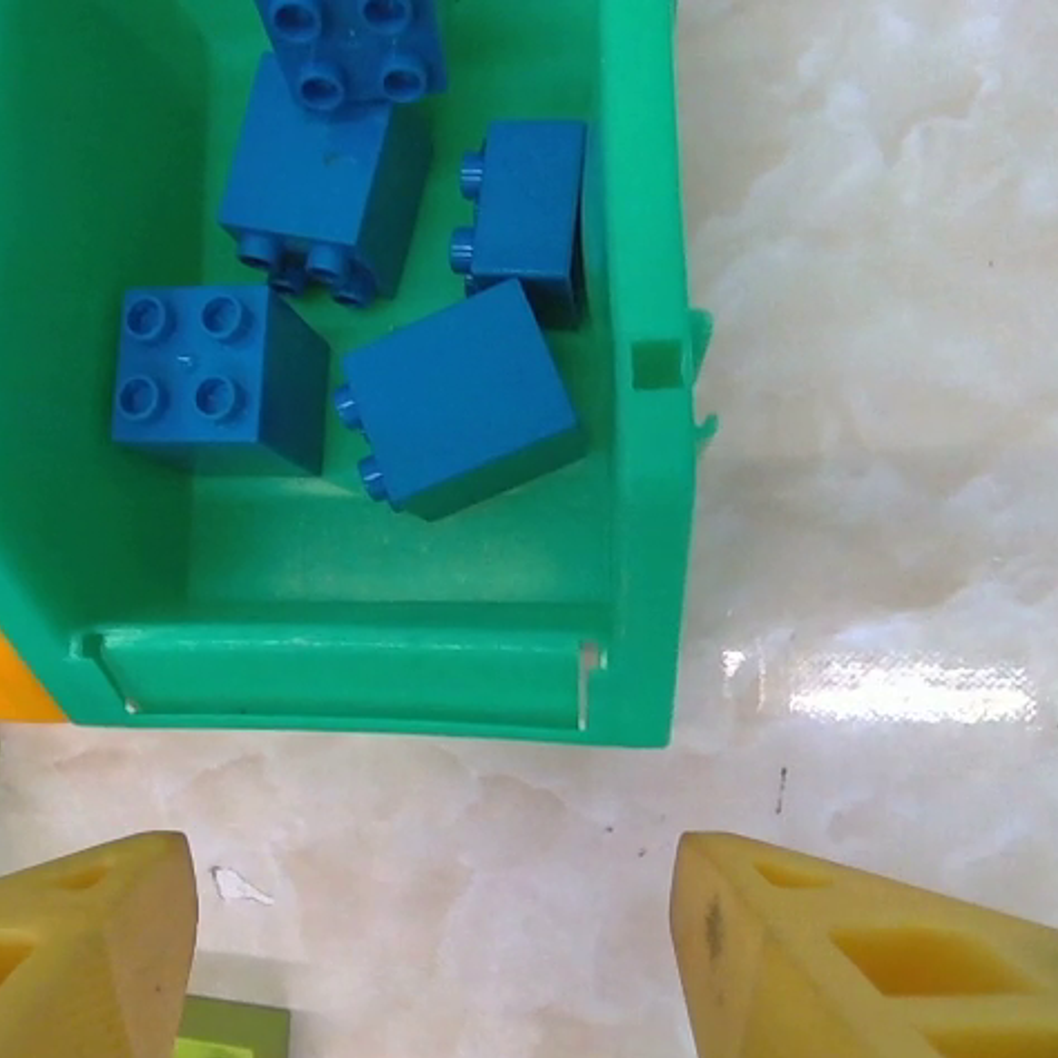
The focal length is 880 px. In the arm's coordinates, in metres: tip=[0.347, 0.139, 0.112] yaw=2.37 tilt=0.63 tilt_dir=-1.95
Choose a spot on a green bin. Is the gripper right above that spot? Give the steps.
Green bin: pixel (5, 425)
Where the gripper would land: (553, 763)
Offset right in the picture: about -0.082 m
Offset up in the picture: about 0.063 m
Picture right, in the arm's axes = (cos(yaw), sin(yaw)) = (cos(2.37), sin(2.37)) = (-0.717, 0.697)
Picture up, in the arm's axes = (-sin(yaw), cos(yaw)) = (-0.697, -0.717)
Move = offset right * picture right + offset up * picture up = -0.082 * (-0.717, 0.697) + 0.063 * (-0.697, -0.717) = (0.015, -0.102) m
Goal = tip + move = (0.347, 0.139) + (0.015, -0.102) = (0.362, 0.037) m
Distance to move = sqrt(0.015^2 + (-0.102)^2) = 0.103 m
Lined up (within 0.02 m)? 0.103 >= 0.02, so no
